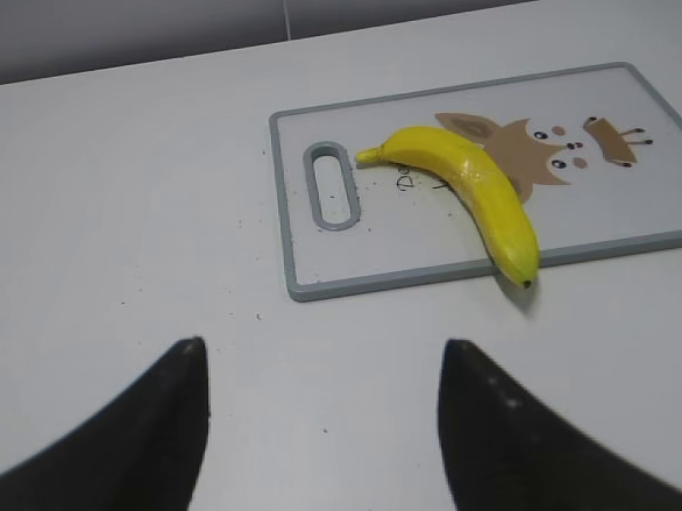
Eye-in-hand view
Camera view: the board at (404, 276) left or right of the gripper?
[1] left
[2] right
2
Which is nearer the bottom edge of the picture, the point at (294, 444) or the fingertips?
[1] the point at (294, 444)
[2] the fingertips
1
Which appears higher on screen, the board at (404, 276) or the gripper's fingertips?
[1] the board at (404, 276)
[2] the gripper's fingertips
1
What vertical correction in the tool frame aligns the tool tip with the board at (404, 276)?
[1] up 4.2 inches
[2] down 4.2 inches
2
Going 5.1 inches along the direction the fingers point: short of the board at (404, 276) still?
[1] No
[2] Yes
2
